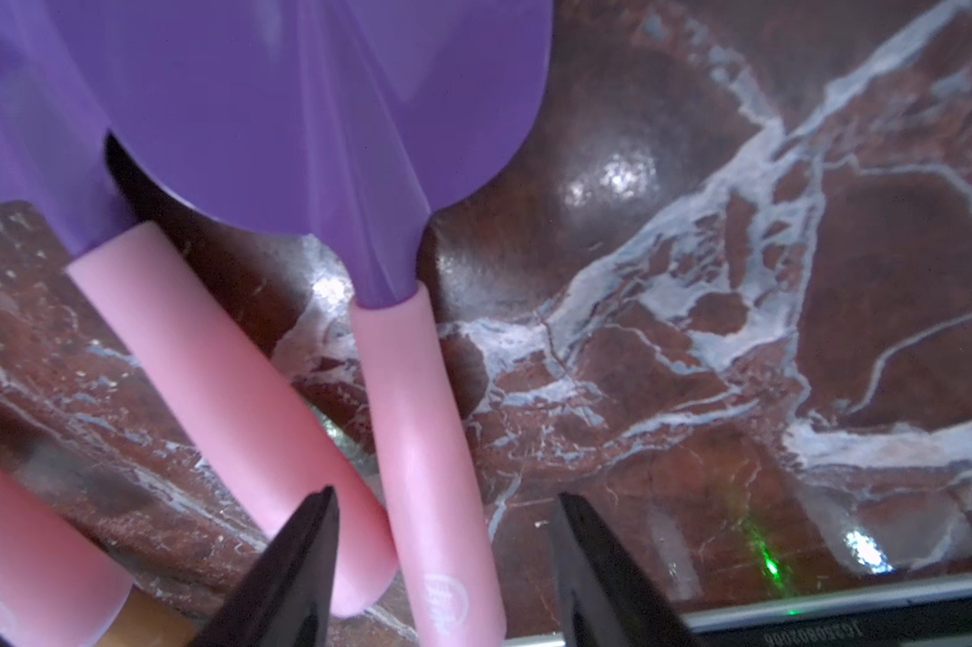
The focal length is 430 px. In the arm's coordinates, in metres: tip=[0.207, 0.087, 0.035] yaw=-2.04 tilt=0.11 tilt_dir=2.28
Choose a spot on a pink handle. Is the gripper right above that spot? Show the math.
Pink handle: pixel (418, 411)
Going straight down, the gripper lands at: (445, 485)
Error right in the image ≈ -0.007 m
Error up in the image ≈ 0.018 m
Image right, in the arm's axes = (cos(yaw), sin(yaw)) = (cos(-2.04), sin(-2.04)) = (-0.452, -0.892)
Image up, in the arm's axes = (-sin(yaw), cos(yaw)) = (0.892, -0.452)
Move = error right × image right + error up × image up = -0.007 × (-0.452, -0.892) + 0.018 × (0.892, -0.452) = (0.019, -0.002) m
Target = tip + move = (0.207, 0.087) + (0.019, -0.002) = (0.226, 0.085) m
Distance to move = √(0.019² + (-0.002)²) = 0.019 m
Lined up (within 0.02 m)? 0.019 < 0.02, so yes
